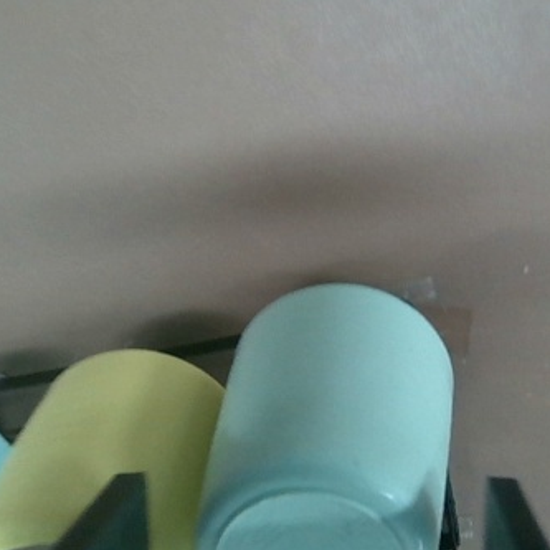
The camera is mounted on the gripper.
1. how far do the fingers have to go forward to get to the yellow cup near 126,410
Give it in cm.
2.4
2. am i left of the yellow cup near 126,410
no
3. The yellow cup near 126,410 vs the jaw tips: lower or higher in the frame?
higher
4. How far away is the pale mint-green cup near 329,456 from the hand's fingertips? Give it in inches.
0.7
